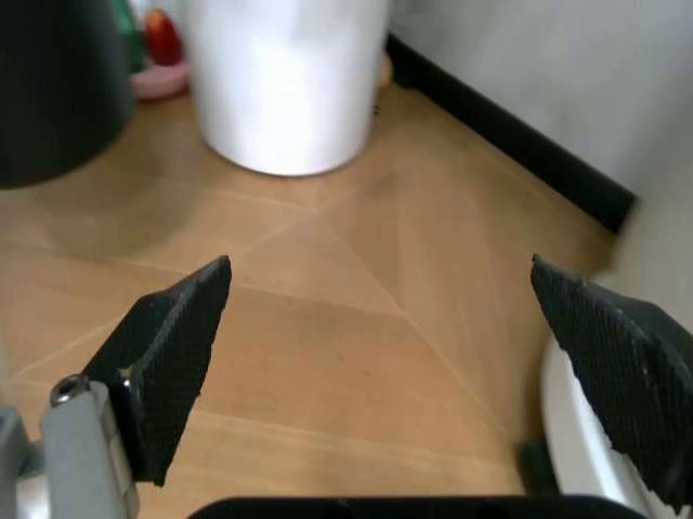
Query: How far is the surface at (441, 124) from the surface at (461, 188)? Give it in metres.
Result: approximately 0.180 m
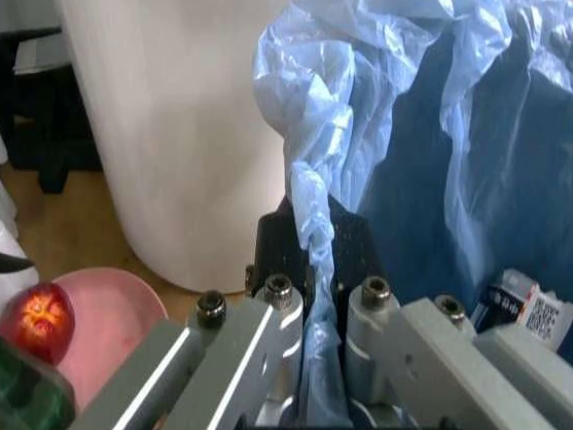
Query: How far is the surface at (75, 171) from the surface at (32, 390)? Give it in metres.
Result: approximately 0.320 m
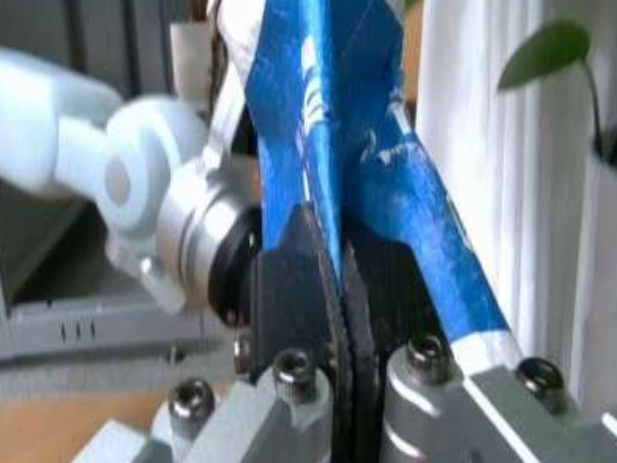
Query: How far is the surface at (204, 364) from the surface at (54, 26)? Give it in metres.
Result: approximately 0.863 m
